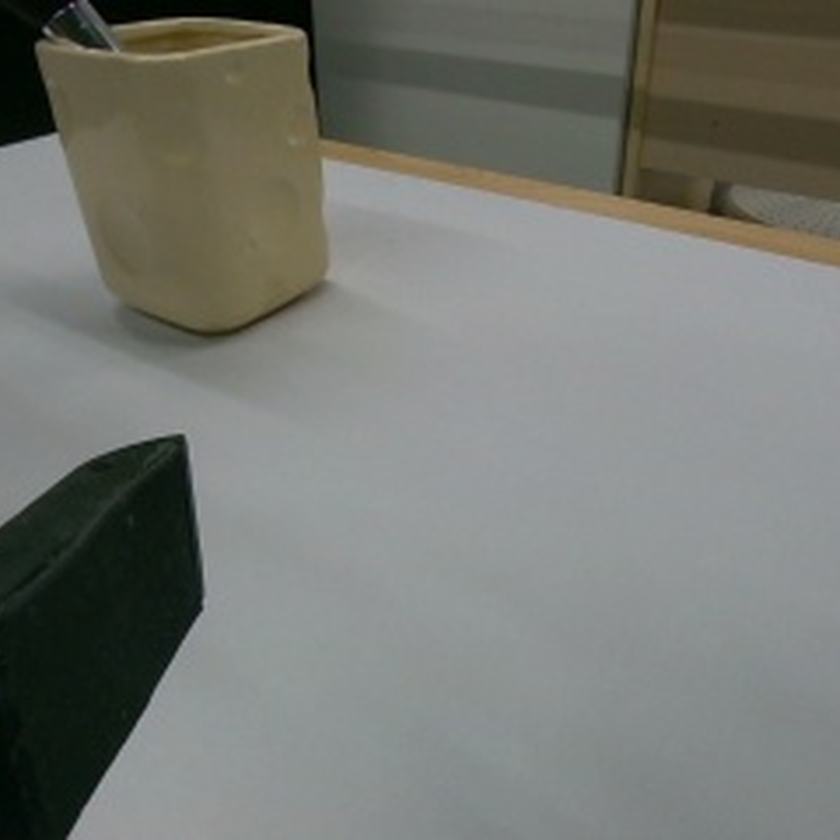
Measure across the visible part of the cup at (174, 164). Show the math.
True span ≈ 9.6 cm
Opposite edges: (72, 177), (315, 147)
Span in the image = √((315 − 72)² + (177 − 147)²) = 245 px
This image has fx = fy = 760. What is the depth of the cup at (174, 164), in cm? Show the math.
Distance = focal length × true span ÷ span in the image = 760 × 9.6 ÷ 245 = 29.8 cm
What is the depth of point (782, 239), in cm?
45.4
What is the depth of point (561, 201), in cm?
50.3
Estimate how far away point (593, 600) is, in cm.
20.0
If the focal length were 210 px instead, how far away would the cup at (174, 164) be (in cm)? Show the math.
Distance = focal length × true span ÷ span in the image = 210 × 9.6 ÷ 245 = 8.2 cm
